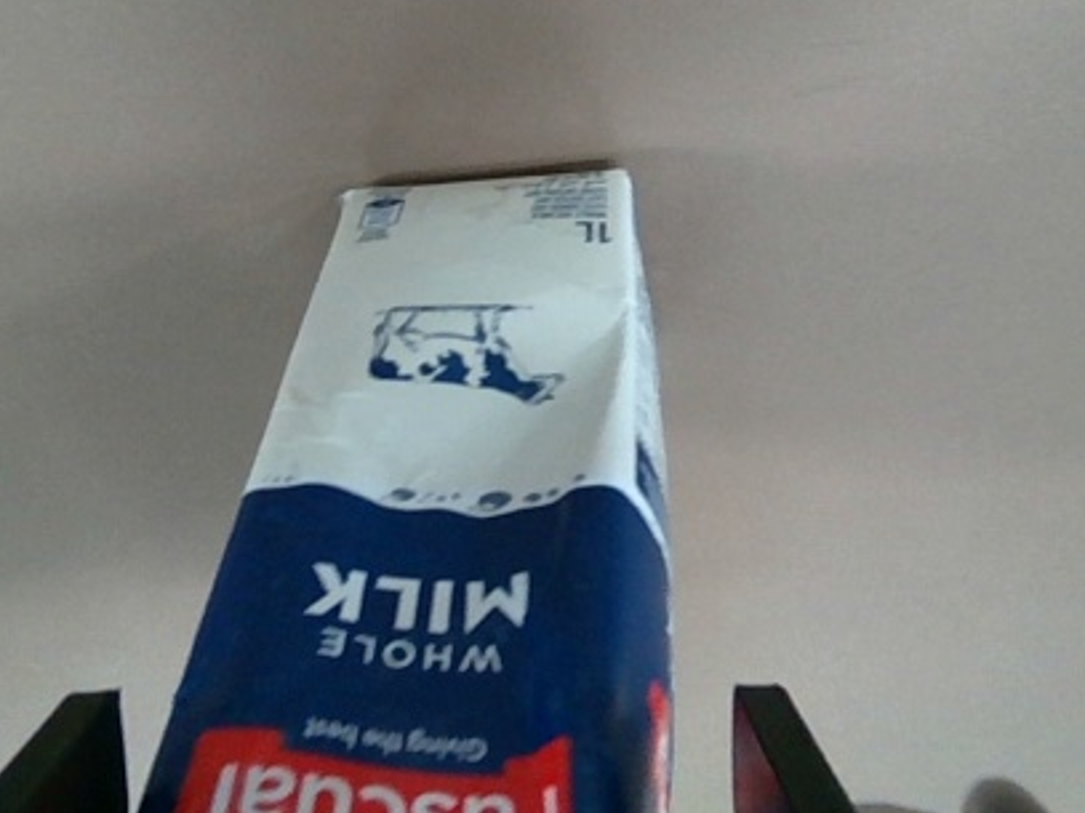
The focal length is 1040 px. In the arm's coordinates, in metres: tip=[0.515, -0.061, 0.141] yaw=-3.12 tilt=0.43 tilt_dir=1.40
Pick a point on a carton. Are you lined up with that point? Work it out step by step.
Carton: pixel (438, 569)
Spot straight below the gripper: (497, 273)
Gap right in the picture ≈ 0.000 m
Gap up in the picture ≈ 0.019 m (measured parallel to the ground, though from here the point appears below the landing spot)
Picture right, in the arm's axes = (cos(yaw), sin(yaw)) = (cos(-3.12), sin(-3.12)) = (-1.000, -0.022)
Picture up, in the arm's axes = (-sin(yaw), cos(yaw)) = (0.022, -1.000)
Move = gap right · picture right + gap up · picture up = 0.000 · (-1.000, -0.022) + 0.019 · (0.022, -1.000) = (0.000, -0.019) m
New position = tip + move = (0.515, -0.061) + (0.000, -0.019) = (0.515, -0.080) m
Length of the move = √(0.000² + (-0.019)²) = 0.019 m
Lined up (within 0.02 m)? 0.019 < 0.02, so yes
